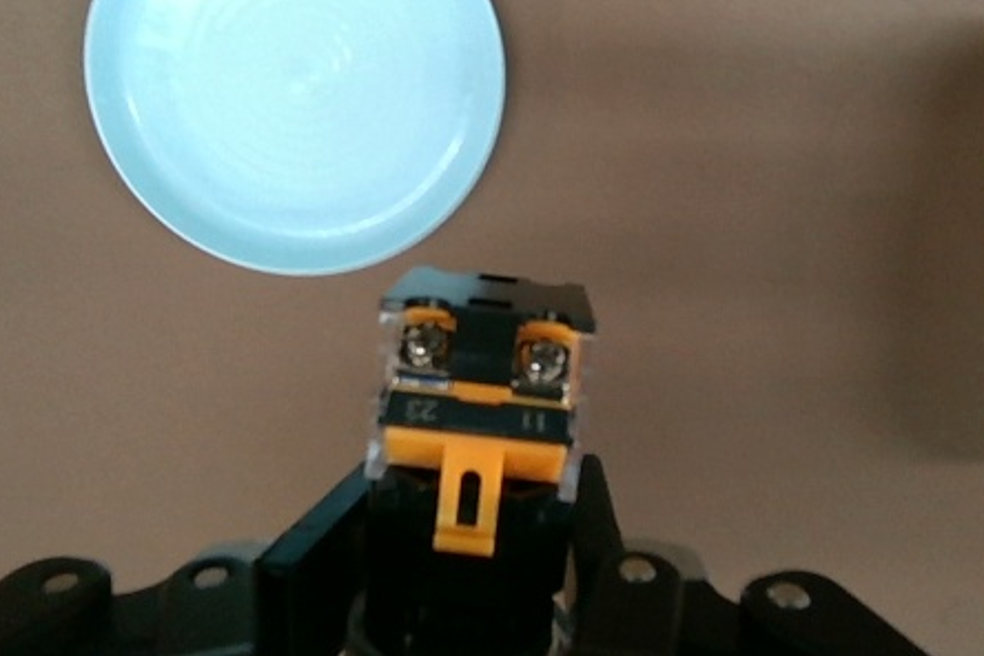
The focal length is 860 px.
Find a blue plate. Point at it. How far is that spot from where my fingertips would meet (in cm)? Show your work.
Where the fingertips would meet: at (471, 531), depth ~ 16.4 cm
Blue plate: at (293, 52), depth ~ 39.8 cm
Ahead = object depth - fingertip depth = 39.8 - 16.4 = 23.4 cm
Right of the fingertips ~ -9.7 cm
Down from the fingertips ~ -13.4 cm
Distance = sqrt(ahead**2 + right**2 + down**2) = sqrt(23.4**2 + (-9.7)**2 + (-13.4)**2) = 28.7 cm
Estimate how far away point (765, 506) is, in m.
0.495
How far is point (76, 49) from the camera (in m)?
0.391
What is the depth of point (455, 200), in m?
0.414
